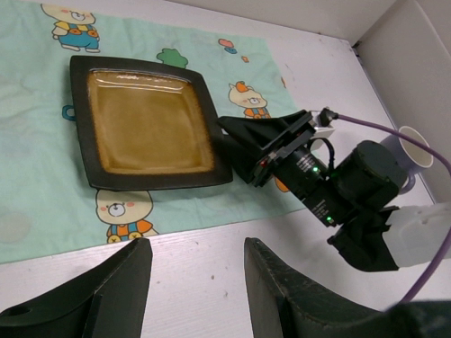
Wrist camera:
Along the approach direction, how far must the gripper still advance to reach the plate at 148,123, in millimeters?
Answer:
The plate at 148,123 is 303 mm ahead.
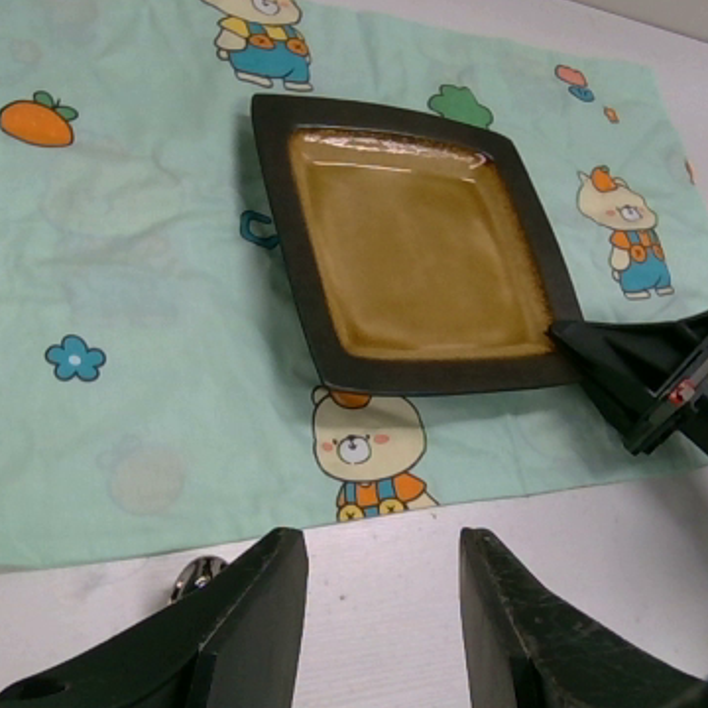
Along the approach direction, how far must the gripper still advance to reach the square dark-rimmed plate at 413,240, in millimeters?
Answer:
The square dark-rimmed plate at 413,240 is 327 mm ahead.
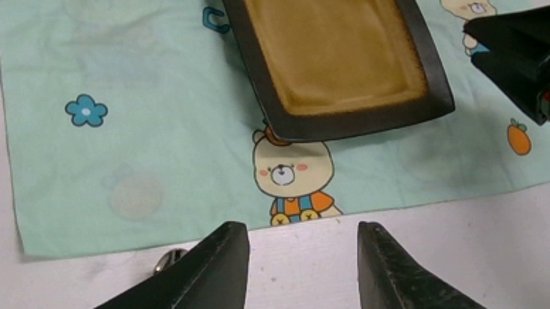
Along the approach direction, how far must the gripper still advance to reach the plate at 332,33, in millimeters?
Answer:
The plate at 332,33 is 325 mm ahead.
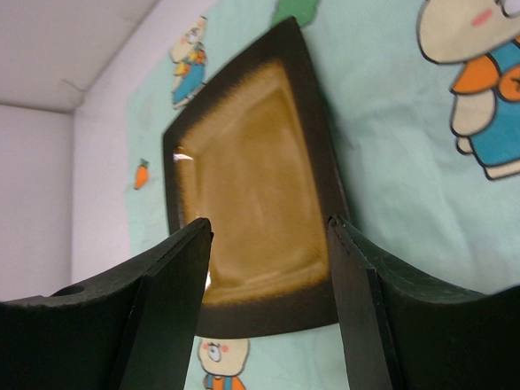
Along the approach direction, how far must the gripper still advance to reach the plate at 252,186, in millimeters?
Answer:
The plate at 252,186 is 88 mm ahead.
